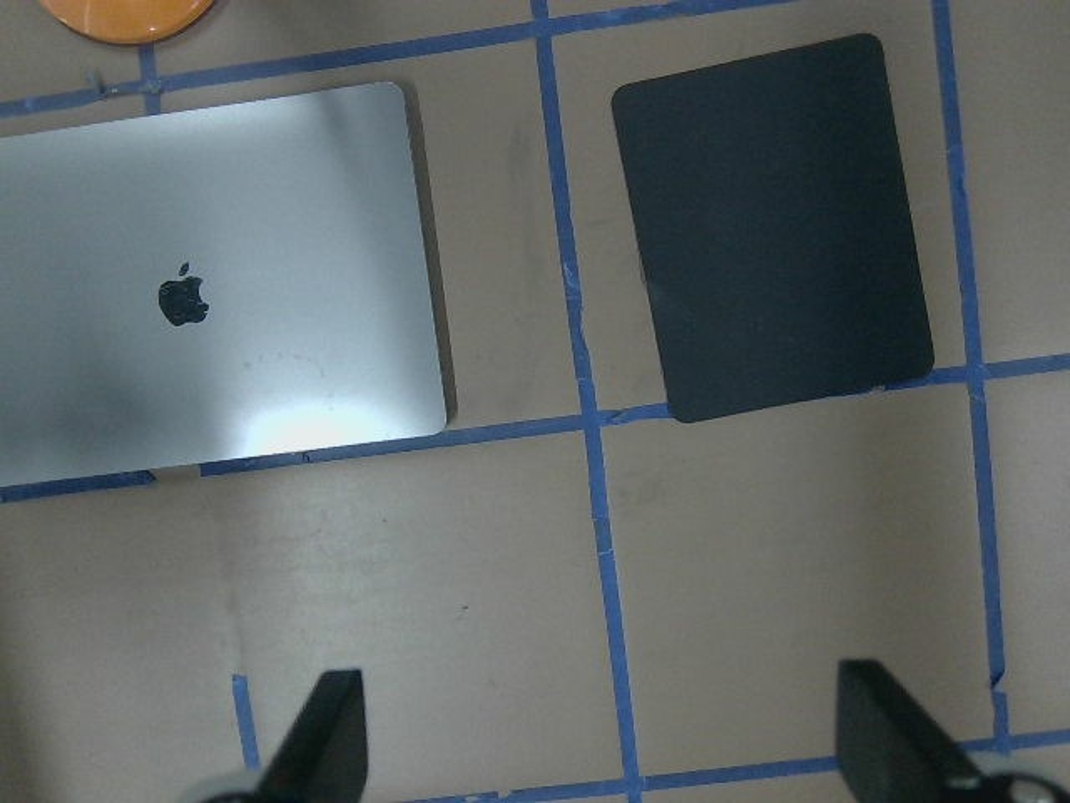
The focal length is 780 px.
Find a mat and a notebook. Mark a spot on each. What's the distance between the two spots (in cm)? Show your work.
Mat: pixel (769, 226), depth ≈ 47.0 cm
Notebook: pixel (219, 285), depth ≈ 48.0 cm
Gap across the image ≈ 33.8 cm
Depth gap = 48.0 − 47.0 = 1.0 cm
Total distance = √(gap across the image² + depth gap²) = √(33.8² + 1.0²) = 33.8 cm
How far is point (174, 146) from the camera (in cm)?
47.4
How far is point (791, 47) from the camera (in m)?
0.46
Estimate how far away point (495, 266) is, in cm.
47.9
